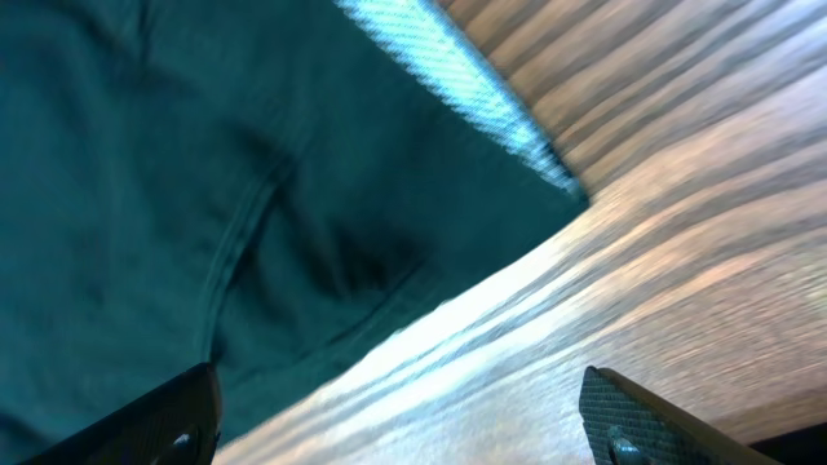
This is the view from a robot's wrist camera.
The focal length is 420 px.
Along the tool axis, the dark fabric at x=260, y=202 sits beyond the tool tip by 4.8 centimeters.
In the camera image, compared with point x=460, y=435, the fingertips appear higher.
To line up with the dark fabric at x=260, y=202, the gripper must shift left.
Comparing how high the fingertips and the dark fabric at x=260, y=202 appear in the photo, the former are lower.
